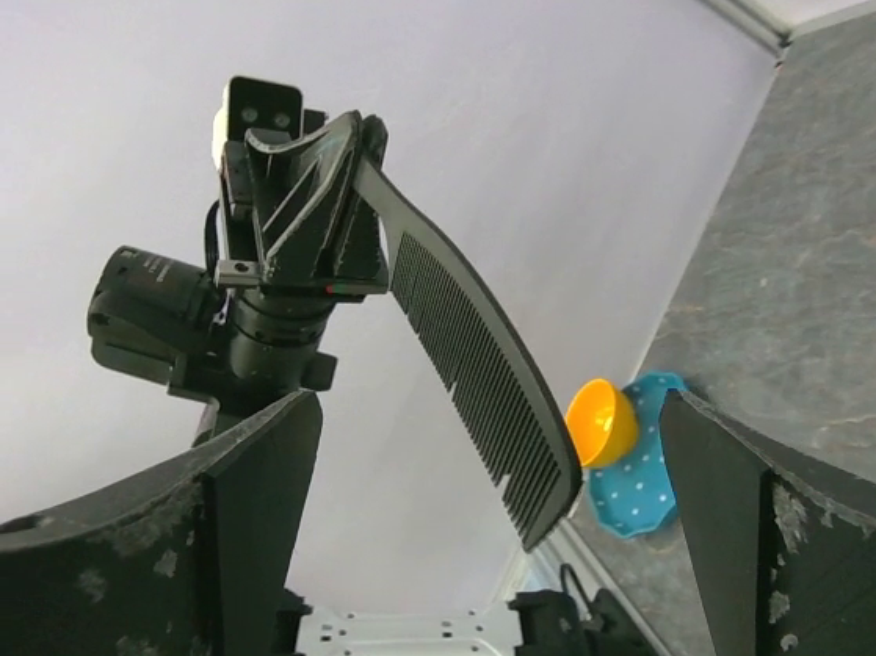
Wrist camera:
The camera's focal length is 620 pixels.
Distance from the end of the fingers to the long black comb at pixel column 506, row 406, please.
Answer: About 0.004 m
